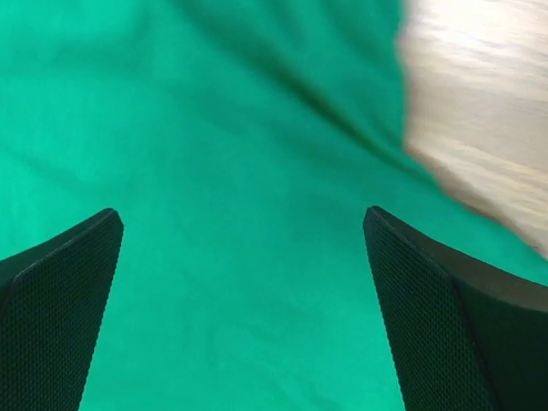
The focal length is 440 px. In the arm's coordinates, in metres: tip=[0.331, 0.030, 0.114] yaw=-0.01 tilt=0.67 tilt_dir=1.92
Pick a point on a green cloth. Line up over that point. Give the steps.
Green cloth: pixel (173, 58)
Going straight down, the gripper lands at: (294, 152)
Offset right in the image ≈ -0.068 m
Offset up in the image ≈ 0.050 m
Image right, in the arm's axes = (cos(yaw), sin(yaw)) = (cos(-0.01), sin(-0.01)) = (1.000, -0.010)
Image up, in the arm's axes = (-sin(yaw), cos(yaw)) = (0.010, 1.000)
Move = offset right · image right + offset up · image up = -0.068 · (1.000, -0.010) + 0.050 · (0.010, 1.000) = (-0.068, 0.051) m
Target = tip + move = (0.331, 0.030) + (-0.068, 0.051) = (0.263, 0.081) m
Distance to move = √((-0.068)² + 0.051²) = 0.085 m
Lined up before moving (within 0.02 m)? 0.085 ≥ 0.02, so no
